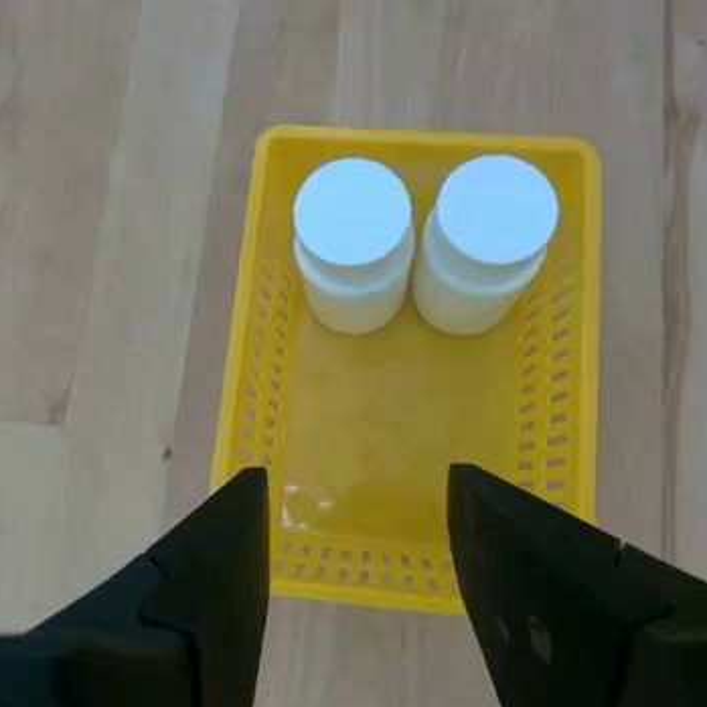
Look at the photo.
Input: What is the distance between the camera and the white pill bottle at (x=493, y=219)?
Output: 19.3 centimeters.
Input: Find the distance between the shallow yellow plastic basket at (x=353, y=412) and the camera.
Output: 25.9 centimeters.
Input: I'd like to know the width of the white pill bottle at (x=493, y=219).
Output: 3.6 centimeters.
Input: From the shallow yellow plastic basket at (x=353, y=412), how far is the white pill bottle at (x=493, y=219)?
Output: 9.6 centimeters.
